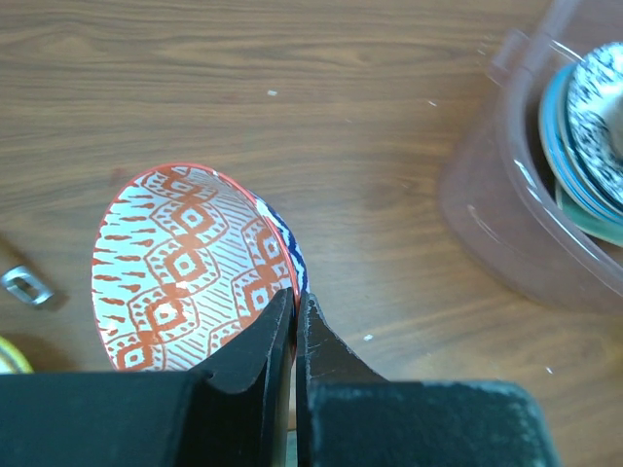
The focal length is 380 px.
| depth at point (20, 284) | 29.5 centimetres |
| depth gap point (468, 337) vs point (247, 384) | 33.5 centimetres |
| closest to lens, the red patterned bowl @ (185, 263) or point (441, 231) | the red patterned bowl @ (185, 263) |
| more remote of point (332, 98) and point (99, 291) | point (332, 98) |
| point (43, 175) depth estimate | 33.4 centimetres |
